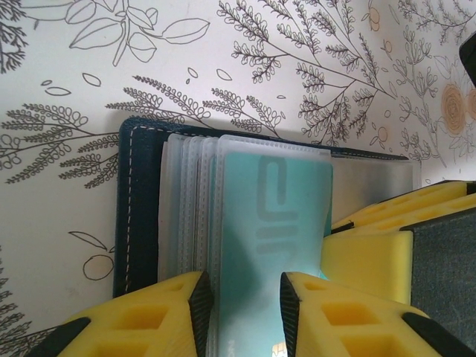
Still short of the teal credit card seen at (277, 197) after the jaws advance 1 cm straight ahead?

Yes.

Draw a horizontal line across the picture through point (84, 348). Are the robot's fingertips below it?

No.

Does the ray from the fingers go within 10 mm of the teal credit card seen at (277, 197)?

No.

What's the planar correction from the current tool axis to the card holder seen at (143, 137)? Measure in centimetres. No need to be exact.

Left: 3 cm / up: 4 cm.

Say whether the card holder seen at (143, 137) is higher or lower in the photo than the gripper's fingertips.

Higher.

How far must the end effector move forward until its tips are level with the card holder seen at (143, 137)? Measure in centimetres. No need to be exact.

Approximately 2 cm.

